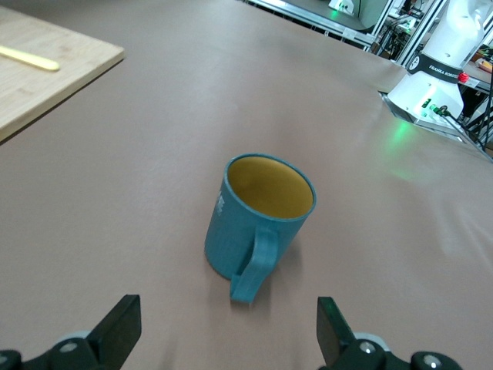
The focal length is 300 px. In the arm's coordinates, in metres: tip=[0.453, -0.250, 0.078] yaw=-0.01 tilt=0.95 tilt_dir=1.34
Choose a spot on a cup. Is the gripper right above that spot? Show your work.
Cup: pixel (266, 198)
Going straight down, the gripper lands at: (202, 356)
Gap right in the image ≈ 0.041 m
Gap up in the image ≈ 0.128 m
Image right, in the arm's axes = (cos(yaw), sin(yaw)) = (cos(-0.01), sin(-0.01)) = (1.000, -0.010)
Image up, in the arm's axes = (-sin(yaw), cos(yaw)) = (0.010, 1.000)
Move = gap right * image right + gap up * image up = 0.041 * (1.000, -0.010) + 0.128 * (0.010, 1.000) = (0.042, 0.128) m
Goal = tip + move = (0.453, -0.250) + (0.042, 0.128) = (0.495, -0.122) m
Length of the move = sqrt(0.042^2 + 0.128^2) = 0.135 m
Lined up (within 0.02 m)? 0.135 >= 0.02, so no
